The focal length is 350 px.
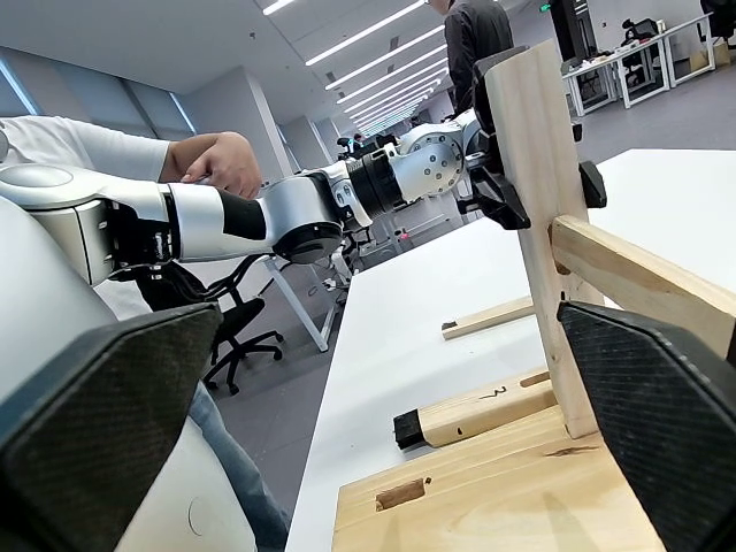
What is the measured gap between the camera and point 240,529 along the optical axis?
0.233m

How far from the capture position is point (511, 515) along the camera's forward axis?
0.646 ft

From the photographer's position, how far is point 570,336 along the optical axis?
0.092m

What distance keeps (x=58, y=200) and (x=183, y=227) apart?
0.255ft

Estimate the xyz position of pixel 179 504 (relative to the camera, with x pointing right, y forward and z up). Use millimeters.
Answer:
(-113, 198, -119)

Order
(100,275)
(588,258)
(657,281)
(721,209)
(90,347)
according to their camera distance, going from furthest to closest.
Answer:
(721,209) > (100,275) > (588,258) > (657,281) > (90,347)

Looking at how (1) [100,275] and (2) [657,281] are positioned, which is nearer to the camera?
(2) [657,281]

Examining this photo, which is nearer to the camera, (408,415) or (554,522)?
(554,522)

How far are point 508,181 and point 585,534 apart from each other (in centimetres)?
19.2

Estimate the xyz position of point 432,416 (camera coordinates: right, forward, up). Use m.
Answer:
(0.045, 0.292, -0.103)

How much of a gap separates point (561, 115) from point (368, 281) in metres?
0.587

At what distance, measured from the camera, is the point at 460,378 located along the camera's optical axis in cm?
36.1

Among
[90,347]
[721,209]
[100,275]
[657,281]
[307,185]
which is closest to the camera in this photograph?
[90,347]

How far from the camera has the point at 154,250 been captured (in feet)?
0.927

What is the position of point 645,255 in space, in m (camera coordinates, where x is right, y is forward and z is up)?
(0.111, 0.146, 0.016)

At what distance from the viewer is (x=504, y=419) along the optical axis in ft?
0.885

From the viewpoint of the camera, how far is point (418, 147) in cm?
32.9

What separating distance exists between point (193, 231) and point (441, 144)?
0.232m

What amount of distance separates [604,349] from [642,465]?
23mm

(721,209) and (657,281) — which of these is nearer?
(657,281)

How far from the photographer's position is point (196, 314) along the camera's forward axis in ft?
0.280

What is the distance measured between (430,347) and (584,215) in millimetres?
260

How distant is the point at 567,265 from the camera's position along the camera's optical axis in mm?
197
